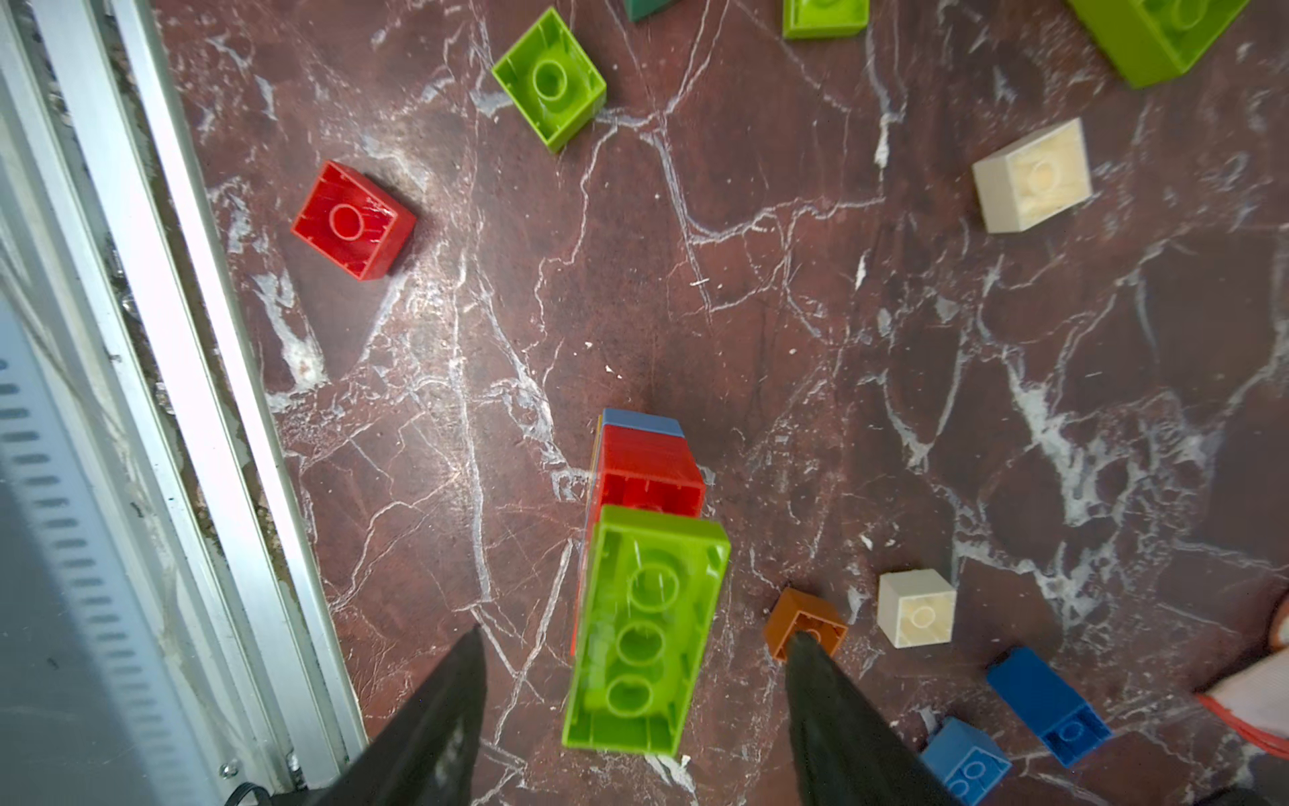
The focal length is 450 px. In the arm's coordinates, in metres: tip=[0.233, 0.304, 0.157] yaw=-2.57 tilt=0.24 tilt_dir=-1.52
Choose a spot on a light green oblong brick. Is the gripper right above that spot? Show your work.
Light green oblong brick: pixel (645, 627)
Spot straight below the gripper: (628, 592)
Offset right in the picture ≈ 0.004 m
Offset up in the picture ≈ -0.010 m
Picture right, in the arm's axes = (cos(yaw), sin(yaw)) = (cos(-2.57), sin(-2.57)) = (-0.841, -0.541)
Picture up, in the arm's axes = (-sin(yaw), cos(yaw)) = (0.541, -0.841)
Move = offset right × picture right + offset up × picture up = 0.004 × (-0.841, -0.541) + (-0.010) × (0.541, -0.841) = (-0.009, 0.006) m
Target = tip + move = (0.233, 0.304) + (-0.009, 0.006) = (0.224, 0.310) m
Distance to move = √((-0.009)² + 0.006²) = 0.011 m
Lined up (within 0.02 m)? 0.011 < 0.02, so yes
